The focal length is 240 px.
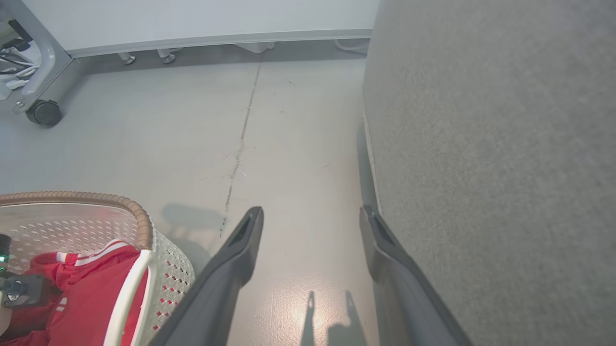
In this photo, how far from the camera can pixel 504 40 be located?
3.76 inches

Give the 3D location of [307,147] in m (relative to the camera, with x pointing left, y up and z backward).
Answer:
(-0.003, 0.046, -0.449)

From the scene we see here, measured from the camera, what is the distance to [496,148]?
0.098 m

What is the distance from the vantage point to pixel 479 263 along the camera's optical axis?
105 millimetres

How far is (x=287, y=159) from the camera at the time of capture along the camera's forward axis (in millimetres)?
436

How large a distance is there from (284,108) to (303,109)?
0.041 meters

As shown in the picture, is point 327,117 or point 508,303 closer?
point 508,303

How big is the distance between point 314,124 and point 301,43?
30.5 cm

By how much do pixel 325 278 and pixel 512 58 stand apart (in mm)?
308

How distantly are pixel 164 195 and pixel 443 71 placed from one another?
0.432m

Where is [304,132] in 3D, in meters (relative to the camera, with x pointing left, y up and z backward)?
(0.003, 0.077, -0.468)

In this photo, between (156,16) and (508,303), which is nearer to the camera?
(508,303)

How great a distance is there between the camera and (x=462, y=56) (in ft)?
0.402

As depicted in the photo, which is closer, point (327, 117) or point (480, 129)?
point (480, 129)

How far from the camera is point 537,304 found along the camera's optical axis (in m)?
0.075

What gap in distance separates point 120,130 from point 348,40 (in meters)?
0.570

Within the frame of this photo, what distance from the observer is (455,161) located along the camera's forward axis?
12.5 centimetres

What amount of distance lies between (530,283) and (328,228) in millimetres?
291

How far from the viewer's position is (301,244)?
35.1 centimetres

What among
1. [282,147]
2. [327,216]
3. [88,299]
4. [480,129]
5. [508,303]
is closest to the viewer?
[508,303]

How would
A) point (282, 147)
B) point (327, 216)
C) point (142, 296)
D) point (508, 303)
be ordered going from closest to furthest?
point (508, 303), point (142, 296), point (327, 216), point (282, 147)

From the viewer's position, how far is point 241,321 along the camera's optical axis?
30.3 centimetres

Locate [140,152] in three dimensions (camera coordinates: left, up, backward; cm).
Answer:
(32.4, 3.8, -46.1)
